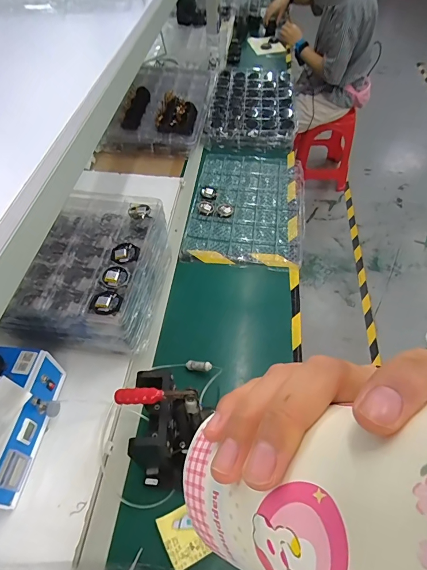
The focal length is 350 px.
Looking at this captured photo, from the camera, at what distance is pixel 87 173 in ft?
3.418

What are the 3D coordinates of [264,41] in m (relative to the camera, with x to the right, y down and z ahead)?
(0.255, -1.225, 1.784)

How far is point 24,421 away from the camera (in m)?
0.571

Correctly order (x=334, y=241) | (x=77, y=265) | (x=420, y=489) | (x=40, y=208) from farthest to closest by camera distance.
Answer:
(x=334, y=241), (x=77, y=265), (x=40, y=208), (x=420, y=489)

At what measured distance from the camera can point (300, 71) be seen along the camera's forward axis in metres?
1.896

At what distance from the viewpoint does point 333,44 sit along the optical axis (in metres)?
1.660

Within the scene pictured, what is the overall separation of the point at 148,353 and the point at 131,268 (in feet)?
0.631

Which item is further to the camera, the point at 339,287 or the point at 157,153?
the point at 339,287

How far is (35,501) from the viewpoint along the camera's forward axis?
0.578 metres

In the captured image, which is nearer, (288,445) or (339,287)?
(288,445)

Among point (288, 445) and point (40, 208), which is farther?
point (40, 208)

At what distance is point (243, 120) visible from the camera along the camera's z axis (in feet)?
3.971

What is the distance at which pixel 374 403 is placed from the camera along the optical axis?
3.93 inches

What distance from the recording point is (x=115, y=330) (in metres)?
0.617

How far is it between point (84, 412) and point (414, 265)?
1.802m

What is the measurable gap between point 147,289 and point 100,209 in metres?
0.245

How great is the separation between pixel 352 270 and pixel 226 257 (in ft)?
3.879

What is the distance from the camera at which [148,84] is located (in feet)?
4.326

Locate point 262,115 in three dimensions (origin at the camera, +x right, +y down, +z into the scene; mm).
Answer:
(173, -592, 1236)

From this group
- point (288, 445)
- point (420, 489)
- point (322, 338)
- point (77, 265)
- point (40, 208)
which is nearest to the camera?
point (420, 489)

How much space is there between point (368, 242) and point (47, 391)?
1.791 metres

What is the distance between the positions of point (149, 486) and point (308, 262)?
1515 millimetres

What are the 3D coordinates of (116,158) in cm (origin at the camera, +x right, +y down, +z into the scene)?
(-33.1, -43.1, 120.9)
